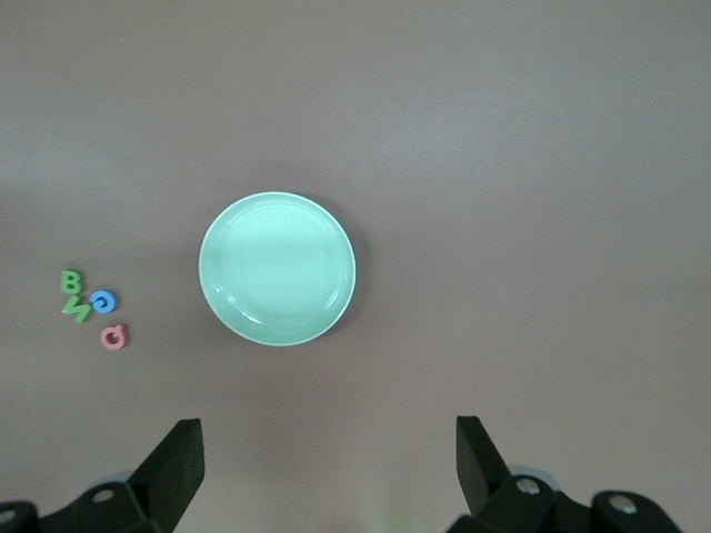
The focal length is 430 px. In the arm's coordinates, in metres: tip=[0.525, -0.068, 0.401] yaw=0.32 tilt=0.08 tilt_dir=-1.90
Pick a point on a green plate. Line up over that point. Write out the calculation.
Green plate: pixel (277, 270)
Where the gripper would land: (361, 257)
Error right in the picture ≈ -0.110 m
Error up in the picture ≈ -0.015 m
Picture right, in the arm's axes = (cos(yaw), sin(yaw)) = (cos(0.32), sin(0.32)) = (0.949, 0.315)
Picture up, in the arm's axes = (-sin(yaw), cos(yaw)) = (-0.315, 0.949)
Move = error right * picture right + error up * picture up = -0.110 * (0.949, 0.315) + (-0.015) * (-0.315, 0.949) = (-0.100, -0.049) m
Goal = tip + move = (0.525, -0.068) + (-0.100, -0.049) = (0.425, -0.117) m
Length of the move = sqrt((-0.100)^2 + (-0.049)^2) = 0.111 m
Already lined up (within 0.02 m)? 0.111 >= 0.02, so no
